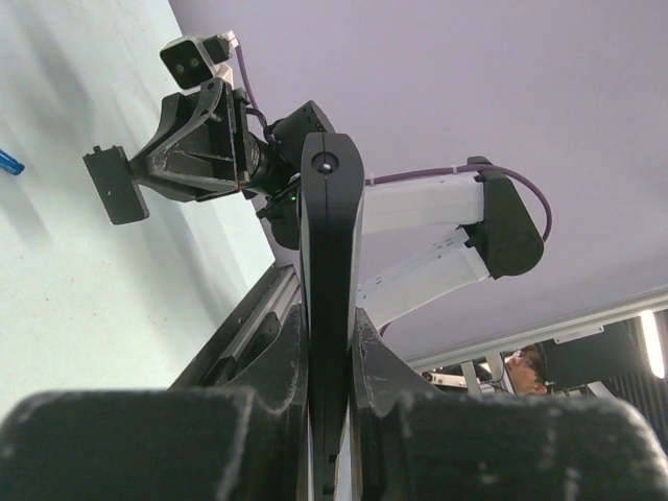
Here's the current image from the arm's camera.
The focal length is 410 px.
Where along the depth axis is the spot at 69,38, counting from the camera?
413 mm.
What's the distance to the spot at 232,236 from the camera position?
651 mm.
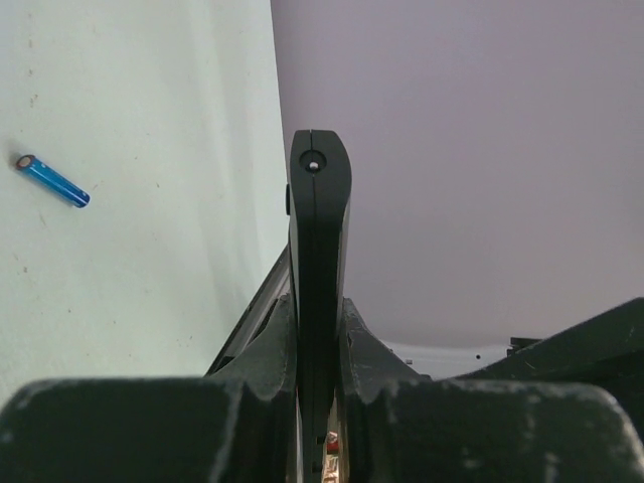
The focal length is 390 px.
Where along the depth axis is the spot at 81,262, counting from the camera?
248 mm.
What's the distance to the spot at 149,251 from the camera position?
319 mm.
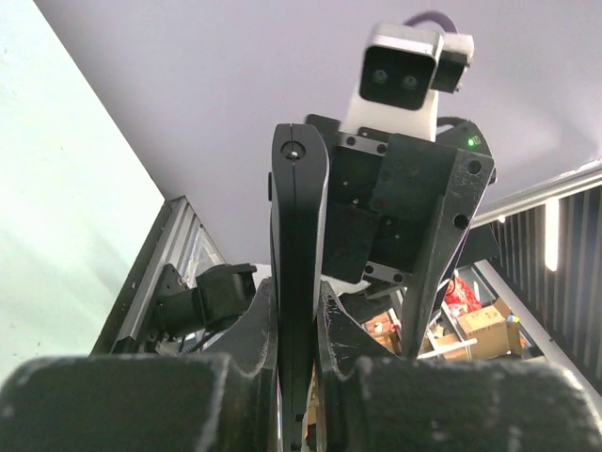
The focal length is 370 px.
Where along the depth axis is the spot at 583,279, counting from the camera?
3307 mm.
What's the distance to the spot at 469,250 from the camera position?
1025 mm.
